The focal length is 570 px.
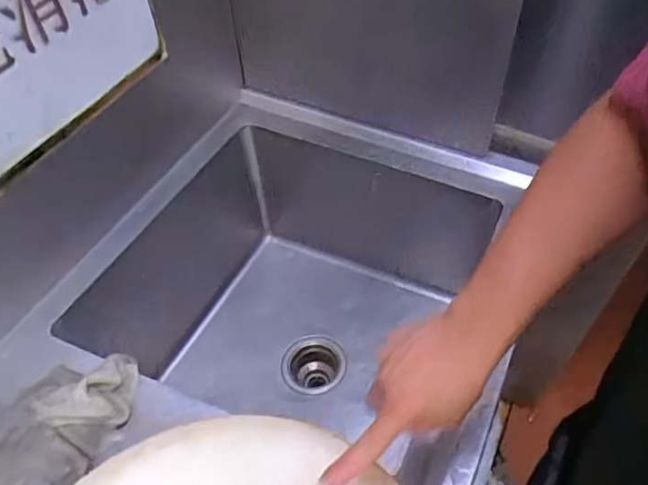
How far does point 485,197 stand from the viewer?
2.797 ft

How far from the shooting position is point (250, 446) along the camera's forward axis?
55.1 centimetres

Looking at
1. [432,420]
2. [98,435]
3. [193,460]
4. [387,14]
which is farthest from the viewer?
[387,14]

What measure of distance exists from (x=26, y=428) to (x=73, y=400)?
4.6 centimetres

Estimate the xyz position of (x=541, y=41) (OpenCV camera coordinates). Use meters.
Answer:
(0.331, -0.306, 0.841)

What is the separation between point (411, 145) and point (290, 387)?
1.506 feet

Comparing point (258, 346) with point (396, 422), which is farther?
point (258, 346)

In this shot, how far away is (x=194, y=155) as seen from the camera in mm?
913

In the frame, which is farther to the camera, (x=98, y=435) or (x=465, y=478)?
(x=98, y=435)

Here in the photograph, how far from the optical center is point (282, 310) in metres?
1.090

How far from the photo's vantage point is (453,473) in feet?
1.857

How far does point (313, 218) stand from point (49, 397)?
1.952 feet

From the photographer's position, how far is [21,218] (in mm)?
659

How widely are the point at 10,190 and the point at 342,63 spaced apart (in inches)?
24.18

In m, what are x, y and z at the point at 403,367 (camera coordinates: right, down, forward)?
(0.064, 0.100, 0.447)

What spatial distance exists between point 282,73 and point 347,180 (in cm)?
25.8

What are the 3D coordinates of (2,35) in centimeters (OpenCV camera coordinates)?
(-29.5, -19.2, 58.3)

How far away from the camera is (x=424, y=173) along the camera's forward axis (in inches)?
35.39

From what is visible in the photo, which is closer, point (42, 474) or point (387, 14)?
point (42, 474)

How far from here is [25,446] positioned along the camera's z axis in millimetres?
591

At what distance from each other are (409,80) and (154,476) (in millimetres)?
808

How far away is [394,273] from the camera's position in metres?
1.080

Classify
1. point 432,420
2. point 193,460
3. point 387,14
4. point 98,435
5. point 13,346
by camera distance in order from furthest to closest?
point 387,14 > point 13,346 > point 98,435 > point 193,460 > point 432,420
